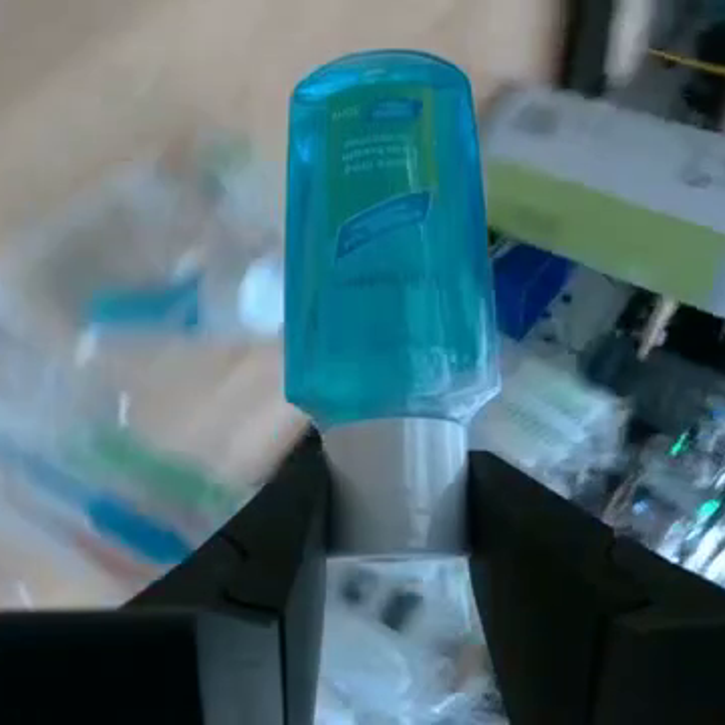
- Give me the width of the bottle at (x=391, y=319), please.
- around 3.1 cm
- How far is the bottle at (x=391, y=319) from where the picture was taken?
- around 9.4 cm
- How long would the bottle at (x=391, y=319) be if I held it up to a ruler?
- around 7.6 cm
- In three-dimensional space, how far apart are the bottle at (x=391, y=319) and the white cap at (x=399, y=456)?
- around 2.0 cm
